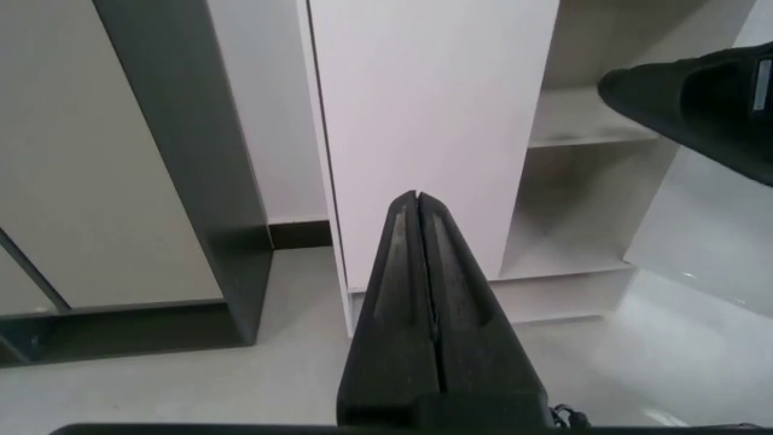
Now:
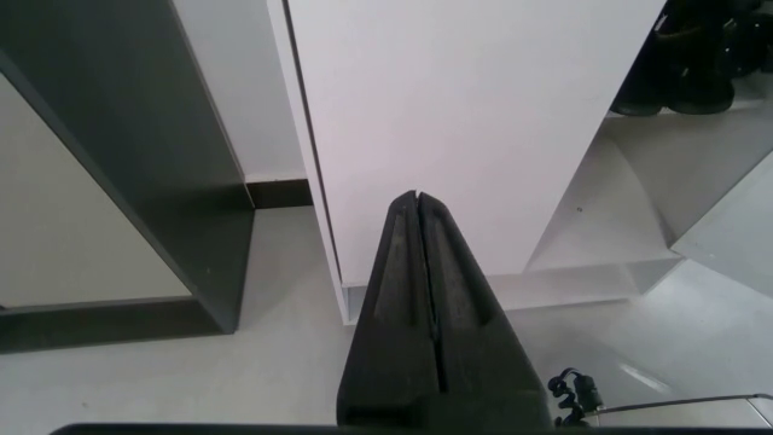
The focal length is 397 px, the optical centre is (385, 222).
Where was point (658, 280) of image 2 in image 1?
[622, 294]
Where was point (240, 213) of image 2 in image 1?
[261, 252]
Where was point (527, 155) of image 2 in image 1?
[482, 165]
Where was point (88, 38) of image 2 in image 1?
[180, 93]
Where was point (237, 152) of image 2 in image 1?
[263, 198]
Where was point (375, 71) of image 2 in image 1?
[371, 102]
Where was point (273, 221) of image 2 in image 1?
[289, 260]
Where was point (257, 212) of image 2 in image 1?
[276, 252]
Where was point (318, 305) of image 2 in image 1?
[327, 324]
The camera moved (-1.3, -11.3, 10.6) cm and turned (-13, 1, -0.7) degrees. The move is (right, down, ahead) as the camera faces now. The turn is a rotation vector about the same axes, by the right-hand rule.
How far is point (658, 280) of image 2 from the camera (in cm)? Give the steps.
Match in image 1: (622, 294)
Lens distortion: small
Corrected for the turn = (622, 294) rotated by (13, -1, 0.7) degrees = (609, 206)
Disparity in y = 206 − 280 = -74 px
Pixels from centre = 206 − 222 = -16 px
Depth = (focal length × move down − pixels from centre × move ahead) ÷ disparity = (397 × (-11.3) − (-16) × 10.6) ÷ (-74) = (-4486.1 − (-169.6)) ÷ (-74) = -4316.5 ÷ (-74) = 58.3 cm
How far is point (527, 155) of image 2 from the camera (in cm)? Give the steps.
Match in image 1: (482, 165)
Lens distortion: small
Corrected for the turn = (482, 165) rotated by (13, -1, 0.7) degrees = (482, 70)
Disparity in y = 70 − 155 = -85 px
Pixels from centre = 70 − 222 = -152 px
Depth = (focal length × move down − pixels from centre × move ahead) ÷ disparity = (397 × (-11.3) − (-152) × 10.6) ÷ (-85) = (-4486.1 − (-1611.2)) ÷ (-85) = -2874.9 ÷ (-85) = 33.8 cm
